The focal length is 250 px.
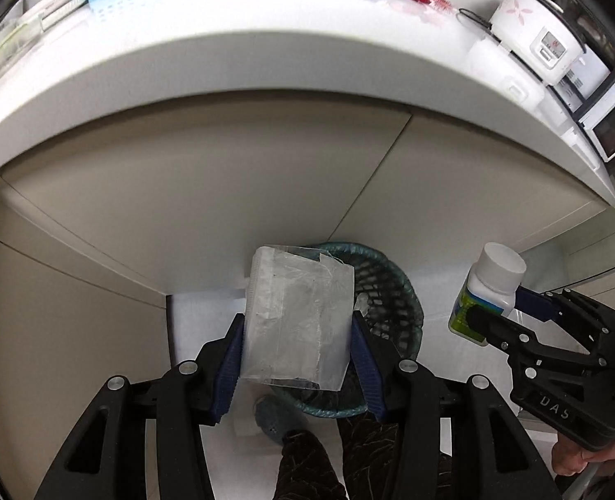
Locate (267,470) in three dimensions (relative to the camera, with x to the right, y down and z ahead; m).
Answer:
(-0.138, 0.817, 0.668)

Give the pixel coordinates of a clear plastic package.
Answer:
[297,314]

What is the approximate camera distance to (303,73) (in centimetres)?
11.1

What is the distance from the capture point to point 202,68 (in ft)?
0.314

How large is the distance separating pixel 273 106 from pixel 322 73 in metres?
0.050

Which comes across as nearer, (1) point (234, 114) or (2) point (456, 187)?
(1) point (234, 114)

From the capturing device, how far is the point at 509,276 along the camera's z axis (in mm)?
125

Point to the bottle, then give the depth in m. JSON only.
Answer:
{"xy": [486, 291], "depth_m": 0.135}

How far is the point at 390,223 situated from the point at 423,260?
0.383m

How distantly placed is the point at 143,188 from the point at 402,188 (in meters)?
0.282

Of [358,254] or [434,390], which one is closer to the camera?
[434,390]

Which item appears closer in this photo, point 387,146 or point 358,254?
point 387,146

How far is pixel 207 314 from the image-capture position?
816 millimetres

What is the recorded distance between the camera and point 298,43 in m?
0.093

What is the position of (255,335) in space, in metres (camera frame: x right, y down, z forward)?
(-0.022, 0.037, 0.104)

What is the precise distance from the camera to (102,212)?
8.49 inches

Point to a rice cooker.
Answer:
[533, 30]

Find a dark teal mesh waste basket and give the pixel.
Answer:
(389, 293)

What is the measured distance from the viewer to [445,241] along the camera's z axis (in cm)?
54.2

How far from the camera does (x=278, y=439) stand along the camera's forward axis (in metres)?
0.682

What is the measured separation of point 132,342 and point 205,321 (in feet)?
1.156
